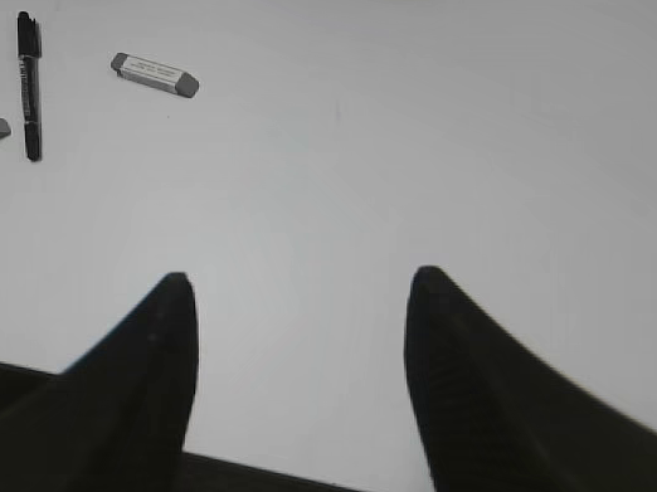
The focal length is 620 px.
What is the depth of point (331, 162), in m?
0.418
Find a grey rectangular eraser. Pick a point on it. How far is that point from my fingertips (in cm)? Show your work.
Where the fingertips would meet: pixel (304, 319), depth ≈ 12.1 cm
Grey rectangular eraser: pixel (170, 79), depth ≈ 44.6 cm
Ahead = object depth - fingertip depth = 44.6 - 12.1 = 32.5 cm
Right of the fingertips ≈ -10.0 cm
Down from the fingertips ≈ -10.4 cm
Straight-line distance = √(ahead² + right² + down²) = √(32.5² + (-10.0)² + (-10.4)²) = 35.6 cm
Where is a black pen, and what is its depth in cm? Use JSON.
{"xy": [27, 27], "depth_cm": 47.3}
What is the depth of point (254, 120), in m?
0.438
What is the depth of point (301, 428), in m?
0.332
